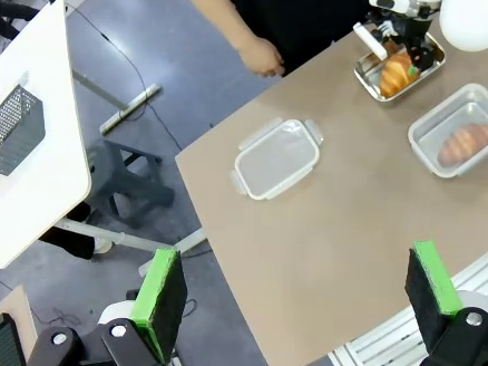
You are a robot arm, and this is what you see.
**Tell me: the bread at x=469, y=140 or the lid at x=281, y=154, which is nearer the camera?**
the bread

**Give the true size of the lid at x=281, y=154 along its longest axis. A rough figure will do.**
0.23 m

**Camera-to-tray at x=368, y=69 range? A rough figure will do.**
0.90 m

